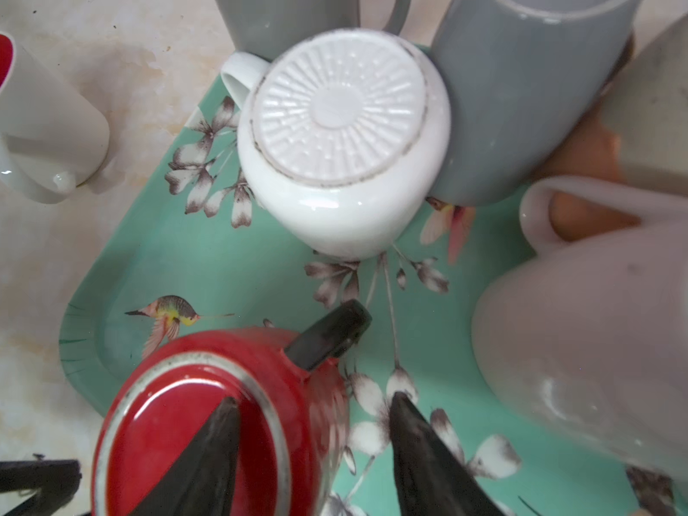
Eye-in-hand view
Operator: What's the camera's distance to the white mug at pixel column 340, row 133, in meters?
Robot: Roughly 0.118 m.
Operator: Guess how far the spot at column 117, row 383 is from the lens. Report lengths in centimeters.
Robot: Roughly 18.6 cm.
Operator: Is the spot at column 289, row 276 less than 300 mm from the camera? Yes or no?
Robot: Yes.
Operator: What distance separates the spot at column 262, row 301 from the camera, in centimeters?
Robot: Roughly 19.4 cm.
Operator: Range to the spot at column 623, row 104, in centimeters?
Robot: Roughly 12.7 cm.
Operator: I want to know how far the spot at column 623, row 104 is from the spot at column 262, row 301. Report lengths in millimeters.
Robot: Roughly 200 mm.
